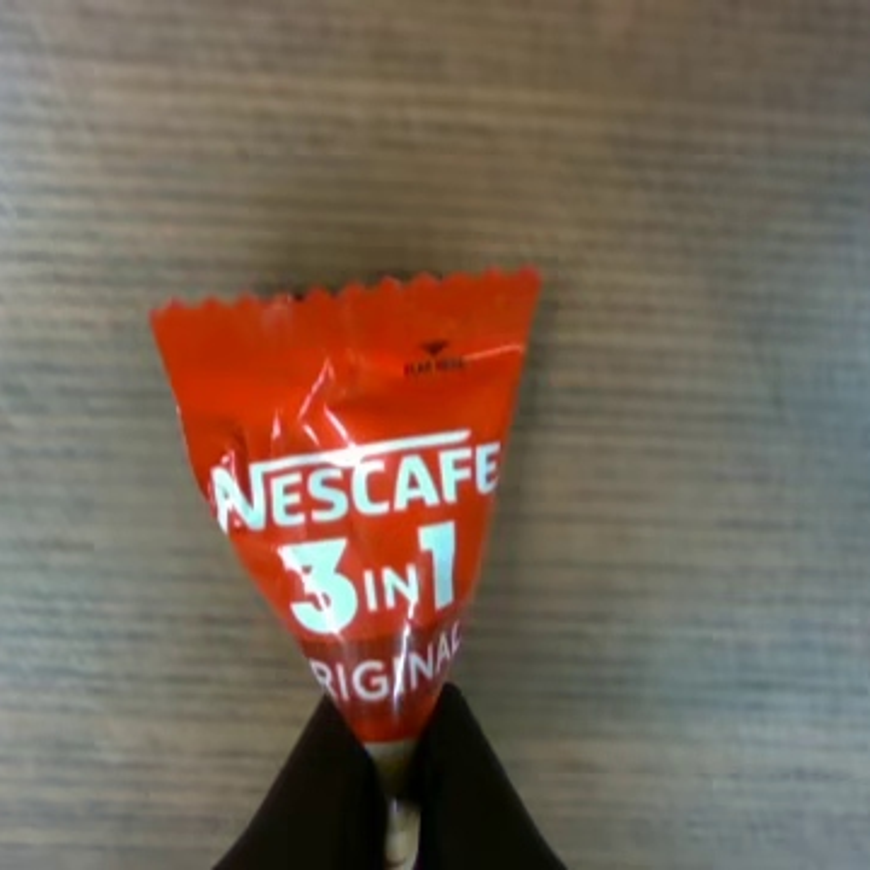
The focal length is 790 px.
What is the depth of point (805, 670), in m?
0.099
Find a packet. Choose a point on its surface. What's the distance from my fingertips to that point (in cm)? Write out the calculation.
Where the fingertips would meet: pixel (394, 720), depth ≈ 9.5 cm
Packet: pixel (341, 387), depth ≈ 7.2 cm
Ahead = object depth - fingertip depth = 7.2 - 9.5 = -2.3 cm
Right of the fingertips ≈ -0.5 cm
Down from the fingertips ≈ -3.9 cm
Total distance = √(ahead² + right² + down²) = √((-2.3)² + (-0.5)² + (-3.9)²) = 4.6 cm
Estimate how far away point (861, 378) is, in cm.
8.8
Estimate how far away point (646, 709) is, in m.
0.100
